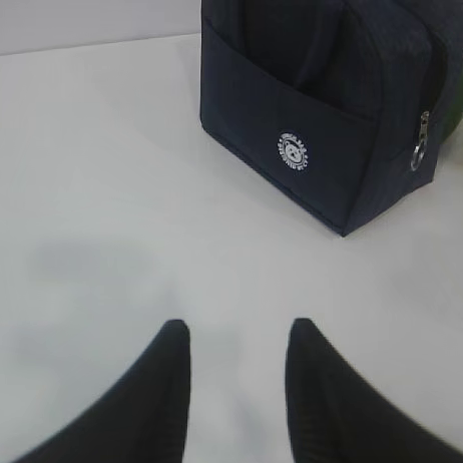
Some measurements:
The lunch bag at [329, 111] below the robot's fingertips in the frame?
no
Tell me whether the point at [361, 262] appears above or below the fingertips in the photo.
above
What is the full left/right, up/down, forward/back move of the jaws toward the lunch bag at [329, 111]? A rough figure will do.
3 inches to the right, 1 inch up, 11 inches forward
